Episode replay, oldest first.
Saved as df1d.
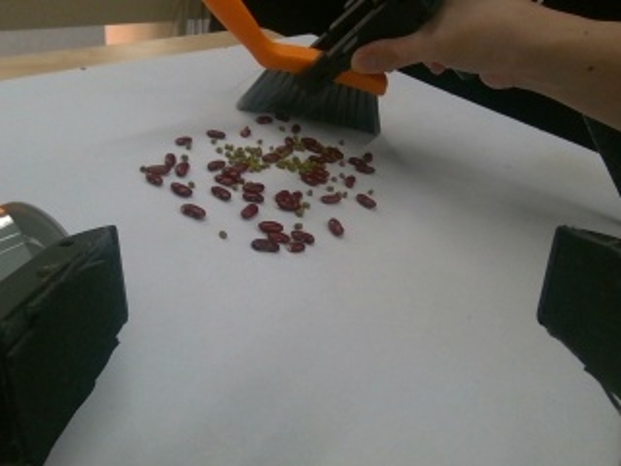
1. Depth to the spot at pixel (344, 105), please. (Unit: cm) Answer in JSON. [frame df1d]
{"result_cm": 43.8}
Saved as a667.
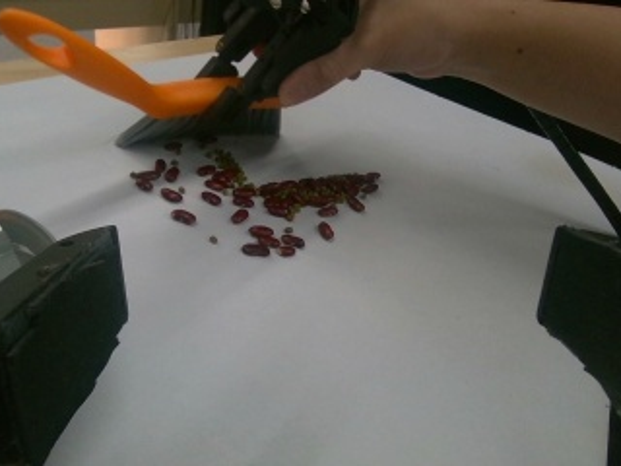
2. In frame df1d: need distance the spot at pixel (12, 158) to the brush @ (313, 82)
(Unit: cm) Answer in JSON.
{"result_cm": 23.5}
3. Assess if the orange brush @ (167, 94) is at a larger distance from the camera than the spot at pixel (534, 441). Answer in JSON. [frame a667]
{"result": true}
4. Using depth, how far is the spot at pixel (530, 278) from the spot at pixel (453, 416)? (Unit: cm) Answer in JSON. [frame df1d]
{"result_cm": 14.5}
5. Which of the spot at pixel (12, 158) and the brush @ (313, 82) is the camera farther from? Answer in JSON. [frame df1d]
{"result": "brush @ (313, 82)"}
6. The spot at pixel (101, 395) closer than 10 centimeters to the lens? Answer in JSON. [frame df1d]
{"result": false}
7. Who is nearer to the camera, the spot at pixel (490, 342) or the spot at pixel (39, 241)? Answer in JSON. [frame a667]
{"result": "spot at pixel (39, 241)"}
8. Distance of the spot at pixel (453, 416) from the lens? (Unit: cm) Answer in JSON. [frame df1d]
{"result_cm": 20.1}
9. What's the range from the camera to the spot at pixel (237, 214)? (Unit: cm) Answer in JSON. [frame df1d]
{"result_cm": 28.0}
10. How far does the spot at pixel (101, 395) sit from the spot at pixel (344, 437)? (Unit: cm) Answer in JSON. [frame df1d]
{"result_cm": 10.3}
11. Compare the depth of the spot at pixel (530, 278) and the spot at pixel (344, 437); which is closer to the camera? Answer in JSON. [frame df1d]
{"result": "spot at pixel (344, 437)"}
